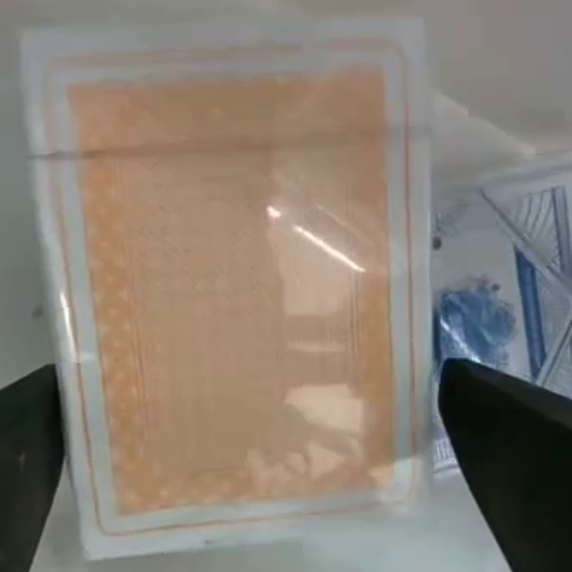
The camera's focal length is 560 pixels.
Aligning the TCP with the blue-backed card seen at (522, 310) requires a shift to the right.
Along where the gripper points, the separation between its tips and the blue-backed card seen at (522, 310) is 24 mm.
